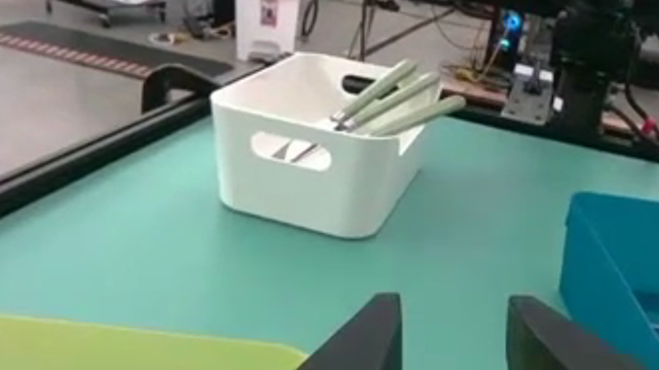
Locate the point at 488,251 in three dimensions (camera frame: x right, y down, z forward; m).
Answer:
(0.116, 0.049, 0.460)

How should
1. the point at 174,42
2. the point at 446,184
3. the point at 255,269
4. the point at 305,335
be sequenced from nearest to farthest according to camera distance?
the point at 305,335, the point at 255,269, the point at 446,184, the point at 174,42

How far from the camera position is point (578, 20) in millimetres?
630

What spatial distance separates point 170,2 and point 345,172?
4.725m

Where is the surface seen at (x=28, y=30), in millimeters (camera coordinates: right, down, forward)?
(-1770, -913, 4058)

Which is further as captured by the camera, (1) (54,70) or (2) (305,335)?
(1) (54,70)

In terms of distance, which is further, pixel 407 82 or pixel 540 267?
pixel 407 82

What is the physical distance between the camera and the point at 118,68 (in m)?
3.578

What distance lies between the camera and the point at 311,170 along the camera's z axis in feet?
1.469

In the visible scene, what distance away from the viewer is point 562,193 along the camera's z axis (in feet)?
1.860

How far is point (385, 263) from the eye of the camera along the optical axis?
0.432 metres

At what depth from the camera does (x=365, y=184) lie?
1.458ft

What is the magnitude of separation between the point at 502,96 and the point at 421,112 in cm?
29.4

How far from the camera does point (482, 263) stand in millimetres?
444

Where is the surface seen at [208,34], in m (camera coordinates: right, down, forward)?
(-0.785, -0.986, 4.390)

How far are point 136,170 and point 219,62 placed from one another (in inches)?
135.67

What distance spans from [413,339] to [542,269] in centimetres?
13.7

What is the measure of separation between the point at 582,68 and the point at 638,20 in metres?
0.157

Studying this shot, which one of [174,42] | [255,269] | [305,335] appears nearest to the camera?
[305,335]

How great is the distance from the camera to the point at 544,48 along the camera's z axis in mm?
739

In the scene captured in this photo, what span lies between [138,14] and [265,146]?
4528 millimetres

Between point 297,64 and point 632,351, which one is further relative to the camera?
point 297,64

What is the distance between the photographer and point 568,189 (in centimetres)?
57.8
